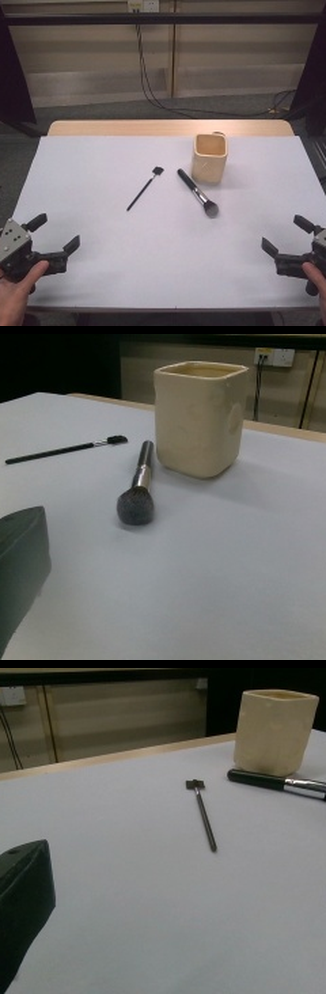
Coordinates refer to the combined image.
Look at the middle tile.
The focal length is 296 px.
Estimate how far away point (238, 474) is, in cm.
33.9
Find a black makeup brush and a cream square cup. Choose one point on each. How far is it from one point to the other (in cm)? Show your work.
Black makeup brush: pixel (139, 489), depth ≈ 26.9 cm
Cream square cup: pixel (200, 418), depth ≈ 28.6 cm
Offset in the image plane ≈ 9.0 cm
Depth offset = 28.6 - 26.9 = 1.7 cm
Distance = sqrt(offset in the image plane^2 + depth offset^2) = sqrt(9.0^2 + 1.7^2) = 9.2 cm
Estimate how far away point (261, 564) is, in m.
0.222
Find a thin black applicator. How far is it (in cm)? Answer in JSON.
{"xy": [62, 451], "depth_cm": 39.8}
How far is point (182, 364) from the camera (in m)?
0.336
